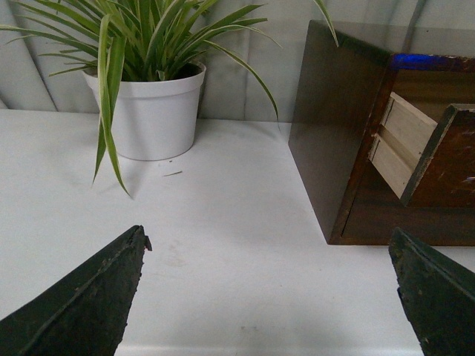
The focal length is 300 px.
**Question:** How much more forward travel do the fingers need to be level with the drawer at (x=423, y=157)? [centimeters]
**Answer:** Approx. 10.1 centimeters

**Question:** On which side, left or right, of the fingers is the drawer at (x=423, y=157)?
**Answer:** Right

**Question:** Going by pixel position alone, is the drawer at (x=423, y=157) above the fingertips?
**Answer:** Yes

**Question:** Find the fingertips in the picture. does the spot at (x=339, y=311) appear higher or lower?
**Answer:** Lower

